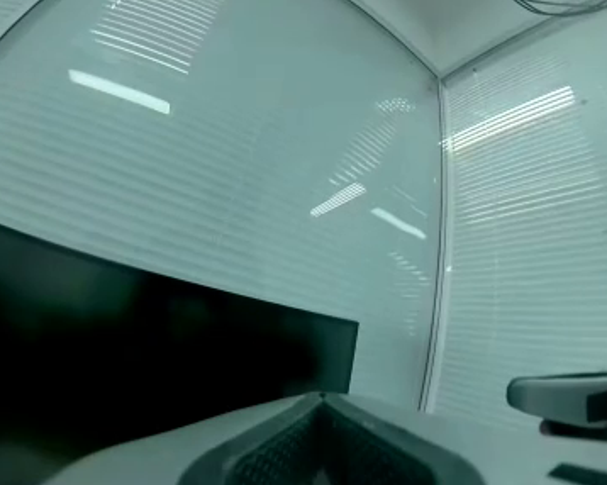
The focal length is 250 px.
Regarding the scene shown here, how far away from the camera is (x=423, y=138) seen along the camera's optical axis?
0.832 m

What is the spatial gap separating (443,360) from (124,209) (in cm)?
83.8

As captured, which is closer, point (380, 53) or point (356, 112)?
point (356, 112)

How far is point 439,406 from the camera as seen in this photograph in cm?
57.8

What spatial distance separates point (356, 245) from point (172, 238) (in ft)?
1.280

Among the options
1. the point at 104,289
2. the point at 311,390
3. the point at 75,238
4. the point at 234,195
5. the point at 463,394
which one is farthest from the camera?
the point at 463,394

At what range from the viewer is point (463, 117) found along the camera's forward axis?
33.63 inches

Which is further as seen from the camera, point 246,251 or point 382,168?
point 382,168

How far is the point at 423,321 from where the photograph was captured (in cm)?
66.3

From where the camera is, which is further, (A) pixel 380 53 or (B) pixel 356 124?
(A) pixel 380 53

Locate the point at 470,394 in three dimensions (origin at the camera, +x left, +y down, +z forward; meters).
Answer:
(-0.437, 0.389, 0.522)

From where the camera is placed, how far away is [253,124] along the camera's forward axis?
0.513 meters

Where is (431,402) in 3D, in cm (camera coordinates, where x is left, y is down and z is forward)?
(-36.7, 45.5, 59.9)

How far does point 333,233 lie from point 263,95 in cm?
34.5

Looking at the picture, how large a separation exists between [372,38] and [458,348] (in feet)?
3.625

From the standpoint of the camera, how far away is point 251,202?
1.578 ft

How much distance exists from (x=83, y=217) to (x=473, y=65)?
55.01 inches

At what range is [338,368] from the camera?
0.295 m

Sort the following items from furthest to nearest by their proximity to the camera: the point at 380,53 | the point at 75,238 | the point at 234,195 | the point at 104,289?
the point at 380,53 > the point at 234,195 > the point at 75,238 > the point at 104,289

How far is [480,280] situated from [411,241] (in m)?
0.230

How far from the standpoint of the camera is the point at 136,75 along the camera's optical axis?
408 mm

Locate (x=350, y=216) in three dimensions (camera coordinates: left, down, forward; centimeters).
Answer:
(-10.9, -6.3, 59.4)

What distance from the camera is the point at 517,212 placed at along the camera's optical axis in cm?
58.3
